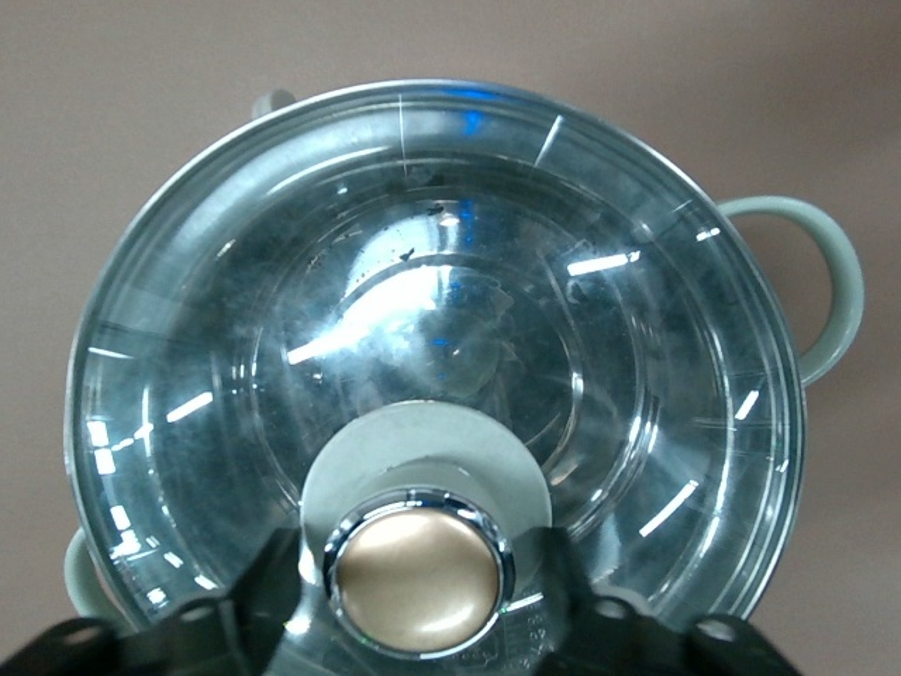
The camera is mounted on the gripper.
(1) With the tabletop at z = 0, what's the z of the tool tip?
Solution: The tips are 16.3 centimetres up.
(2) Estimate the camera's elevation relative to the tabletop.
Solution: The camera is at 31.1 centimetres.
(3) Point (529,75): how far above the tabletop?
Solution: Its height is 0.0 centimetres.
